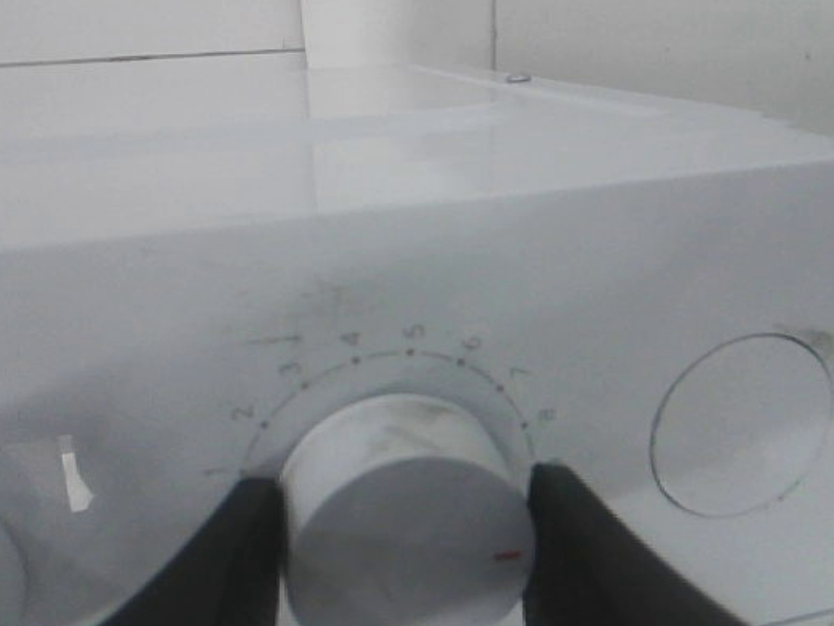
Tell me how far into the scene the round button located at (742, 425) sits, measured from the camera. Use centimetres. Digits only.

13.5

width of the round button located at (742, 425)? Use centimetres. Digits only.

3.4

